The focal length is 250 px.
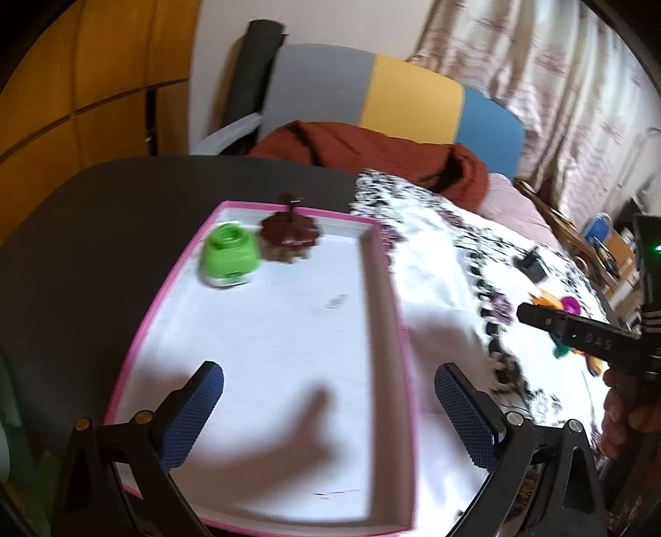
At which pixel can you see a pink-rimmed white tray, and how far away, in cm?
(372, 264), 26.8 cm

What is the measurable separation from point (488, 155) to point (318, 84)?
76.5cm

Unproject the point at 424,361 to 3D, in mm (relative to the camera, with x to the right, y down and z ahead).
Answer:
(84, 64, 205)

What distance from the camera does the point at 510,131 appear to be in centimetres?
74.9

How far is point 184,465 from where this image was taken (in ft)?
0.376

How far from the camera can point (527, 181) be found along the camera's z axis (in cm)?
103.3

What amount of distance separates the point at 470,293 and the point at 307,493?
284 millimetres

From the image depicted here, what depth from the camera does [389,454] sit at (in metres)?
0.144

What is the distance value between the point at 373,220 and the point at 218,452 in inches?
10.94

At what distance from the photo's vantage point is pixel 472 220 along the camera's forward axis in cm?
45.0

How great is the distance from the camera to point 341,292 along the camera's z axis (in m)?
0.242

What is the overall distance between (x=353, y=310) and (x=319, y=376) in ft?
0.240

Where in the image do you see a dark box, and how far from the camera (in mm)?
(533, 264), 351 mm

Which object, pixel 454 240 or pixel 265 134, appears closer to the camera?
pixel 454 240

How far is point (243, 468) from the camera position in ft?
0.408

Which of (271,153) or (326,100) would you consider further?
(326,100)

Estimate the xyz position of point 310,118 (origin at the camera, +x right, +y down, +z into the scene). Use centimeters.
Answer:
(-6.6, -64.4, 80.3)

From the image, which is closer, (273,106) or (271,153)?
(271,153)

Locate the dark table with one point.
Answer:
[103, 231]

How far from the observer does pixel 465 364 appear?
8.32 inches
